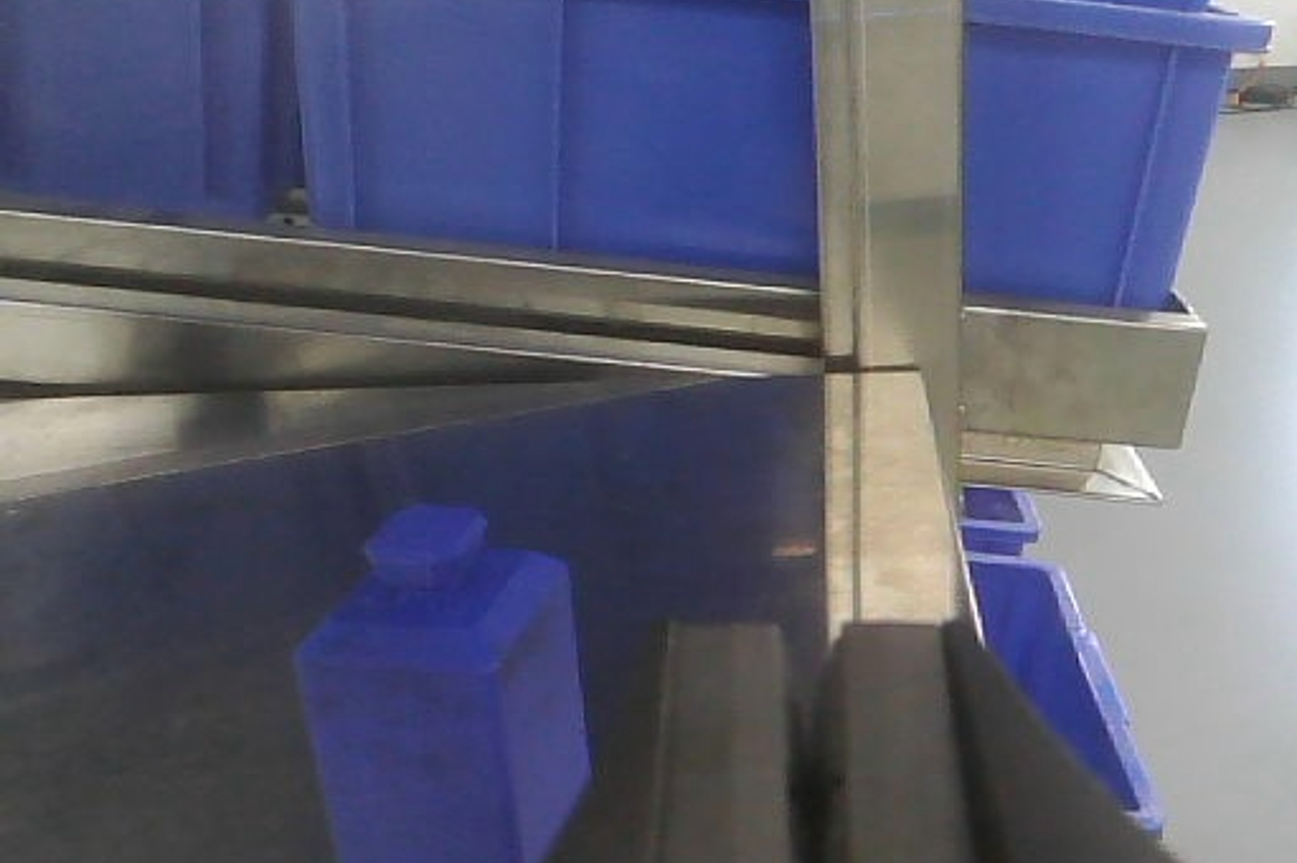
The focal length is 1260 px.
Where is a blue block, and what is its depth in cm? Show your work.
Pixel: (437, 681)
Edges: (317, 754), (582, 725)
Apparent size = √((582 - 317)² + (754 - 725)²) = 267 px
Physical size ≈ 5.2 cm
Distance from the camera = focal length × physical size / apparent size = 1260 × 5.2 / 267 = 24.5 cm
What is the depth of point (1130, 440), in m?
0.661
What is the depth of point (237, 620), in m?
0.385
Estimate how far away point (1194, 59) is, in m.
0.609
